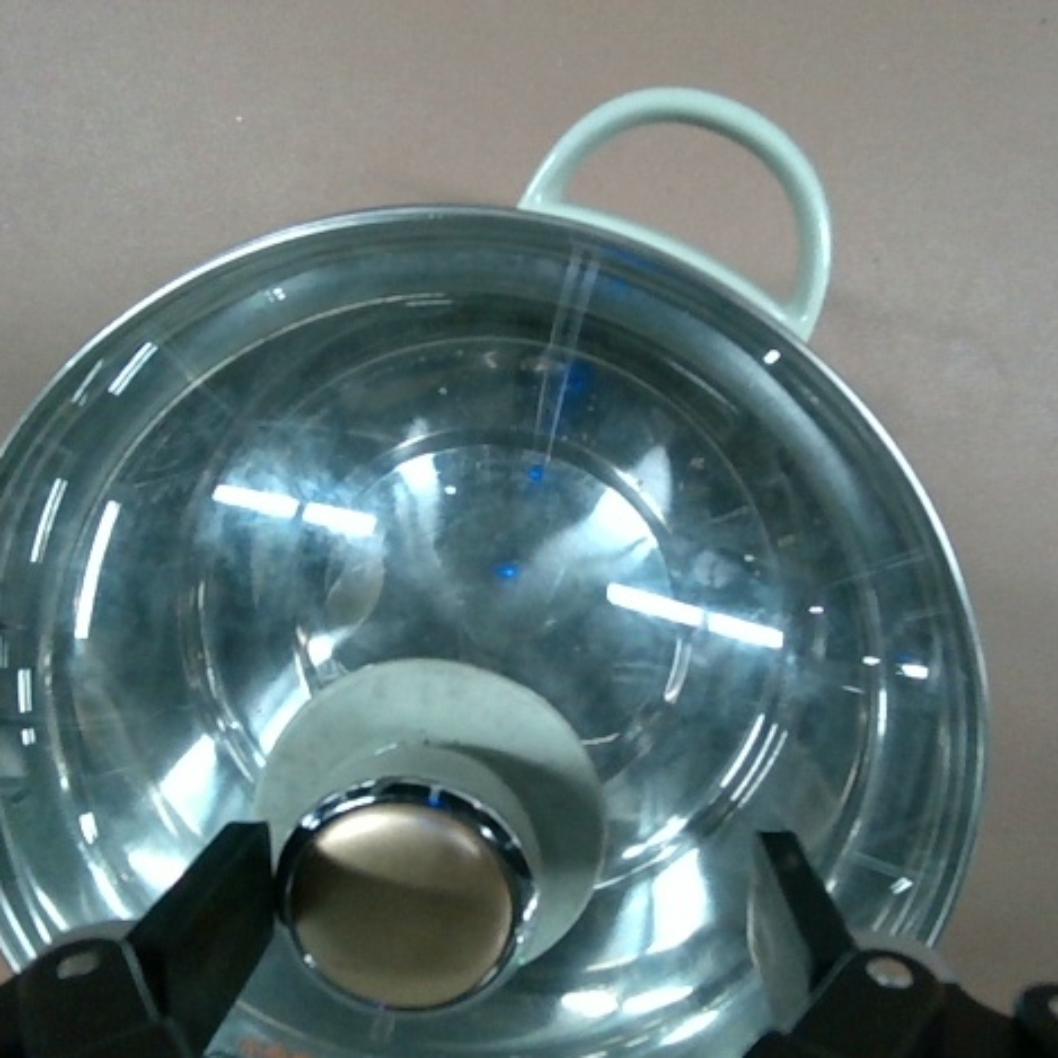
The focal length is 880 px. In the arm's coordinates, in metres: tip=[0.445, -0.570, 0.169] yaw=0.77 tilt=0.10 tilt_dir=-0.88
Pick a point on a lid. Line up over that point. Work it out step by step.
Lid: at (495, 445)
Spot straight below the gripper: (513, 881)
Gap right in the picture ~ -0.012 m
Gap up in the picture ~ 0.074 m
Picture right, in the arm's axes = (cos(yaw), sin(yaw)) = (cos(0.77), sin(0.77)) = (0.718, 0.696)
Picture up, in the arm's axes = (-sin(yaw), cos(yaw)) = (-0.696, 0.718)
Move = gap right * picture right + gap up * picture up = -0.012 * (0.718, 0.696) + 0.074 * (-0.696, 0.718) = (-0.060, 0.045) m
New position = tip + move = (0.445, -0.570) + (-0.060, 0.045) = (0.385, -0.525) m
Length of the move = sqrt((-0.060)**2 + 0.045**2) = 0.075 m
Lined up before the move (within 0.02 m)? 0.075 >= 0.02, so no
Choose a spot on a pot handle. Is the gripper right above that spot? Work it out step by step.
Pot handle: at (720, 113)
Spot straight below the gripper: (513, 881)
Gap right in the picture ~ 0.044 m
Gap up in the picture ~ 0.147 m
Picture right, in the arm's axes = (cos(yaw), sin(yaw)) = (cos(0.77), sin(0.77)) = (0.718, 0.696)
Picture up, in the arm's axes = (-sin(yaw), cos(yaw)) = (-0.696, 0.718)
Move = gap right * picture right + gap up * picture up = 0.044 * (0.718, 0.696) + 0.147 * (-0.696, 0.718) = (-0.071, 0.136) m
New position = tip + move = (0.445, -0.570) + (-0.071, 0.136) = (0.374, -0.434) m
Length of the move = sqrt((-0.071)**2 + 0.136**2) = 0.153 m
Lined up (within 0.02 m)? 0.153 >= 0.02, so no
